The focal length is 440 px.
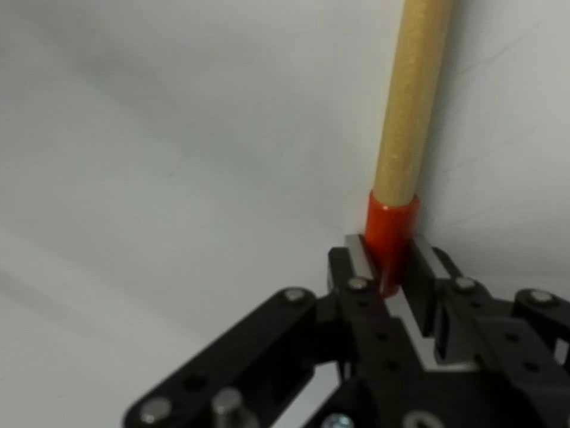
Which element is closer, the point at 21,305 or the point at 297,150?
the point at 297,150

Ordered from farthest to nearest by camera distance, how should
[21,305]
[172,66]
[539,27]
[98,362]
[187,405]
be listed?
[98,362] → [21,305] → [172,66] → [539,27] → [187,405]

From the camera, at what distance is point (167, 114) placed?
0.15 meters

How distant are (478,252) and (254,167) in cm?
8.9

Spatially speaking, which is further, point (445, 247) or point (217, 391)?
point (445, 247)

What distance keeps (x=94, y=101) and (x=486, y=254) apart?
15.0 cm

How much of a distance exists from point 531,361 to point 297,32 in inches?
4.01

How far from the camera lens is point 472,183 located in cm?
14.4

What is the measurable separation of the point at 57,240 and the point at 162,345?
7.5 cm

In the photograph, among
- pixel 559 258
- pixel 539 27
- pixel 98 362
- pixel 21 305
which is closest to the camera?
pixel 539 27

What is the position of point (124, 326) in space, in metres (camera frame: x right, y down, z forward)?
(-0.080, 0.056, 0.222)

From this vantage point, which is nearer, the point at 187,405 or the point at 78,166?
the point at 187,405

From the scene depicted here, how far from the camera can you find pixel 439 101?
0.423ft

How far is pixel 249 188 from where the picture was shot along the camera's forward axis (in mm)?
160

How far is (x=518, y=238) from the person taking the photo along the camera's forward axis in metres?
0.15

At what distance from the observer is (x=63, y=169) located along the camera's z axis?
0.17m

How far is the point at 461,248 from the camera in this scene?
0.16 m

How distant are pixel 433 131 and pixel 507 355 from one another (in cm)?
7.2

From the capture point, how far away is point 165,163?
0.522ft

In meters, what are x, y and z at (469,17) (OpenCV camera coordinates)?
(0.050, -0.053, 0.115)

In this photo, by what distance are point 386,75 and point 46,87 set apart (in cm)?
11.1

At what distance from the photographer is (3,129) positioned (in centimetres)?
16.1

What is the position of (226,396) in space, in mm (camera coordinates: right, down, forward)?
(-11, 36, 86)
